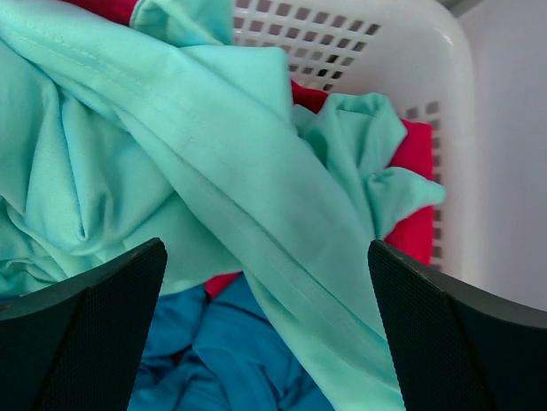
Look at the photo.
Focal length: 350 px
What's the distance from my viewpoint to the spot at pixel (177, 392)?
17.3 centimetres.
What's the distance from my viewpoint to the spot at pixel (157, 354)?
18.3 centimetres.
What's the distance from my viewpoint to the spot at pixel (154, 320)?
18.5 centimetres.
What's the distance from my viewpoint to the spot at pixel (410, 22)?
19.0 centimetres.
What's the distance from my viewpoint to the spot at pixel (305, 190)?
15.1 centimetres.
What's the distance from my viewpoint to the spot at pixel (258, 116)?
14.7 centimetres.
